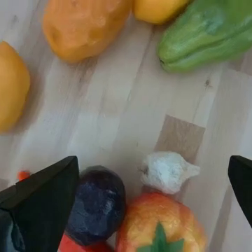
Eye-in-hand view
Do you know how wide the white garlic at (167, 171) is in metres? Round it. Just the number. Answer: 0.05
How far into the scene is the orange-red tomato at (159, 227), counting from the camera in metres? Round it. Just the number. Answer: 0.18
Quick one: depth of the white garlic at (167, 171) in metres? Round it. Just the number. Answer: 0.20
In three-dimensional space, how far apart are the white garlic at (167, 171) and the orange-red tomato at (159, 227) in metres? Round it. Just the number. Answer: 0.05
